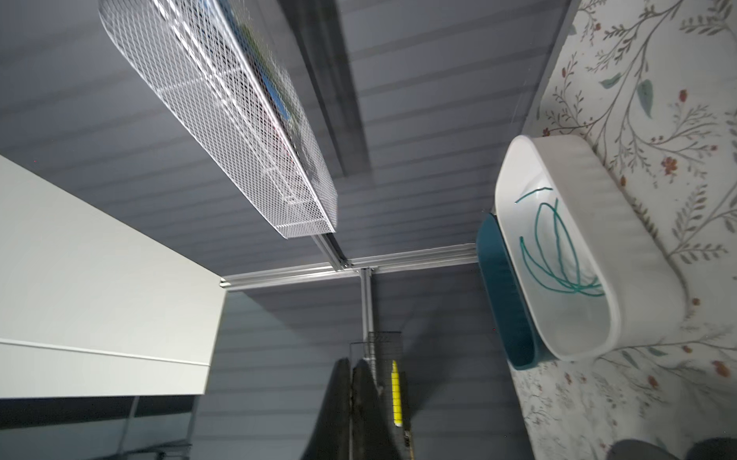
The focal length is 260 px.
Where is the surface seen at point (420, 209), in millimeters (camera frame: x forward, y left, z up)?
(707, -134, 52)

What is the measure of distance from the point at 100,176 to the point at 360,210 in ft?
1.832

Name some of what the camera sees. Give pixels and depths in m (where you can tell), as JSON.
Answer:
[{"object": "white bin", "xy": [610, 230], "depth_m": 0.258}, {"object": "green cable", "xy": [556, 247]}]

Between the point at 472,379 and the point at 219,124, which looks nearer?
the point at 219,124

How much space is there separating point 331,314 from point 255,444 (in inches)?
15.53

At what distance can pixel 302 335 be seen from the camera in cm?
87.6

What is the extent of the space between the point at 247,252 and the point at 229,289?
25.4cm

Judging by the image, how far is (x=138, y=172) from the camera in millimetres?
507

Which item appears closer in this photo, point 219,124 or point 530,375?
point 219,124

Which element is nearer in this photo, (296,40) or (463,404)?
(296,40)

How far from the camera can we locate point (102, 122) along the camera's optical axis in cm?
41.0

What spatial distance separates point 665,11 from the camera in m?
0.220

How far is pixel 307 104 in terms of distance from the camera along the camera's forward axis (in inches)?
16.60

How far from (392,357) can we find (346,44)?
74.0 centimetres

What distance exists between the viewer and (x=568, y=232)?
1.237ft

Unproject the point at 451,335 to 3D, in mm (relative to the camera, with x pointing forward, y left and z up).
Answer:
(808, -243, -294)

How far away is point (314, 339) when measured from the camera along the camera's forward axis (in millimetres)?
866

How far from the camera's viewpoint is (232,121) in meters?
0.284
